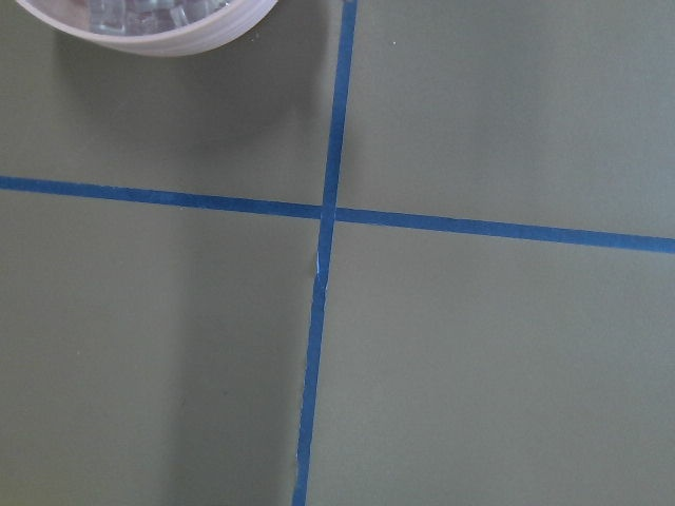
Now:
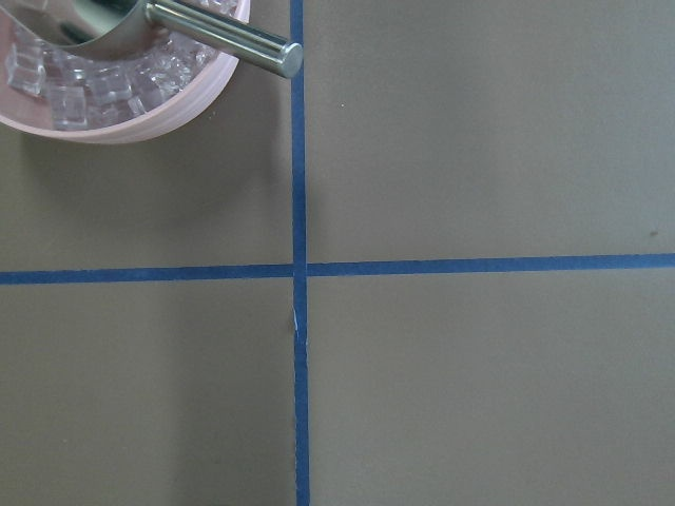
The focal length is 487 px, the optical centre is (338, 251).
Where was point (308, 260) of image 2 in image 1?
[338, 204]
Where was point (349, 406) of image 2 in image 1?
[361, 355]
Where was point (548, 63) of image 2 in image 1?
[624, 22]
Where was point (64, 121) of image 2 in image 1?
[101, 25]
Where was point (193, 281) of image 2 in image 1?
[218, 211]
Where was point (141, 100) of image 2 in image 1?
[184, 11]
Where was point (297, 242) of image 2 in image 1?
[329, 184]
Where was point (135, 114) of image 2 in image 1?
[176, 25]
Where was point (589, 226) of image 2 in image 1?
[636, 204]
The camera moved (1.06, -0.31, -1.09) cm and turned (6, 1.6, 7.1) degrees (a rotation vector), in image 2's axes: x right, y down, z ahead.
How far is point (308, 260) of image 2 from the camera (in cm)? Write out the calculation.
Same point in image 1: (338, 204)
Lens distortion: small
With the camera's turn undone = (338, 204) rotated by (-6, -1.6, -7.1) degrees = (322, 256)
Shift in x = 322 - 308 = 14 px
Pixels from centre = 322 - 338 = -16 px
Depth = (focal length × move right - pixels from centre × move ahead) / shift = (487 × 1.06 - (-16) × (-1.09)) / 14 = (516.22 - 17.44) / 14 = 498.78 / 14 = 35.6 cm
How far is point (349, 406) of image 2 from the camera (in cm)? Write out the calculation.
Same point in image 1: (361, 355)
Lens distortion: small
With the camera's turn undone = (361, 355) rotated by (-6, -1.6, -7.1) degrees = (364, 407)
Shift in x = 364 - 349 = 15 px
Pixels from centre = 364 - 338 = 26 px
Depth = (focal length × move right - pixels from centre × move ahead) / shift = (487 × 1.06 - 26 × (-1.09)) / 15 = (516.22 - (-28.34)) / 15 = 544.56 / 15 = 36.3 cm
